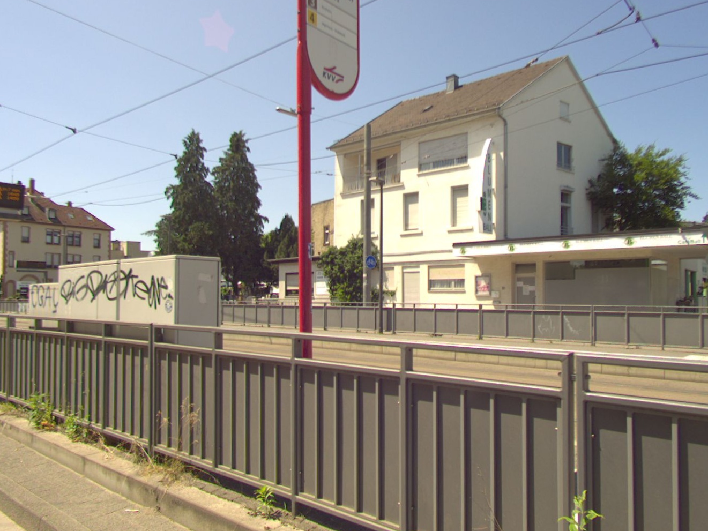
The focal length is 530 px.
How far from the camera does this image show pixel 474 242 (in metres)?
24.1

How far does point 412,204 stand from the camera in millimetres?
29244

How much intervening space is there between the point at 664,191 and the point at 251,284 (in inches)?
1318

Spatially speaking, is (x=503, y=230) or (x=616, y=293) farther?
(x=503, y=230)

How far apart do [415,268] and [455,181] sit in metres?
4.88

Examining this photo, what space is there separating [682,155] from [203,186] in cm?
3709

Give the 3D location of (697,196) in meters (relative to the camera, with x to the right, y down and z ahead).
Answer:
(18.76, -3.68, 29.60)

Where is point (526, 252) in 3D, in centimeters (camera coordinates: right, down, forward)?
(724, -54, 2261)

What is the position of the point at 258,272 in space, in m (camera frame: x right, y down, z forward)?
(-8.92, 0.65, 49.57)

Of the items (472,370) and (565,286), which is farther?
(565,286)

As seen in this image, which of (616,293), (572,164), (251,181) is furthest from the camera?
(251,181)

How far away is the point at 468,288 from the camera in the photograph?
87.4 feet

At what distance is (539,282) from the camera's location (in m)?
24.4

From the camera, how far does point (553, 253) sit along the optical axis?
24.0m

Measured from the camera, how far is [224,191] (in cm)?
5011

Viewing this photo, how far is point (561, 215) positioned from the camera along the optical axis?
28.7m

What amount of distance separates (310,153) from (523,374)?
7.96 meters

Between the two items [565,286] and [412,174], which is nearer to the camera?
[565,286]

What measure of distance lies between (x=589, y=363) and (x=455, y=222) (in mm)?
18088

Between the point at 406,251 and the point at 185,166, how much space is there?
89.4 ft

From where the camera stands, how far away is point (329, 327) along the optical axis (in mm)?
17701

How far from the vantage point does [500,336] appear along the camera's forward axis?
13930 millimetres

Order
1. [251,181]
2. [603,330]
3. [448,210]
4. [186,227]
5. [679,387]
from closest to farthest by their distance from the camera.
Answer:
[679,387]
[603,330]
[448,210]
[186,227]
[251,181]
